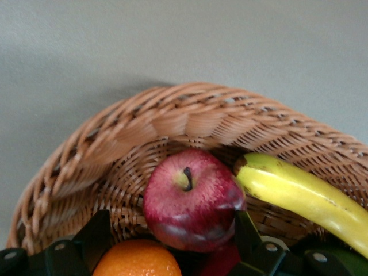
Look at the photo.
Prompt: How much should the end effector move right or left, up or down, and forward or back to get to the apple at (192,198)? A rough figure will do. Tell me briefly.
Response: 0.01 m right, 0.03 m up and 0.02 m back to get there.

